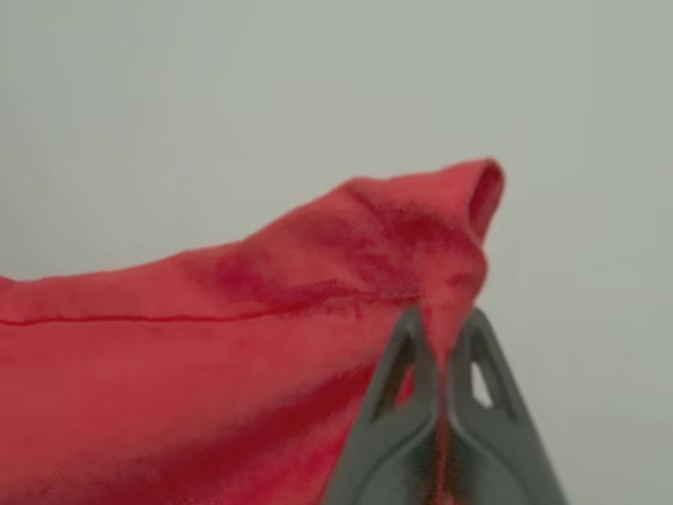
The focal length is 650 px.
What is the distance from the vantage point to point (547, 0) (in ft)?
0.883

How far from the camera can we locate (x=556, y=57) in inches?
10.79

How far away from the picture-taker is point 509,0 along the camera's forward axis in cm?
27.2

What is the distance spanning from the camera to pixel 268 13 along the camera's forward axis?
31.3 cm

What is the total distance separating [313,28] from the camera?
1.003 feet

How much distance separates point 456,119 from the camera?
0.286 m

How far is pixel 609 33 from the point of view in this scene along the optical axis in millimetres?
268

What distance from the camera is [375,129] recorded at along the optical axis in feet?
0.998

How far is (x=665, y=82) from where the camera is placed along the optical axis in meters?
0.276
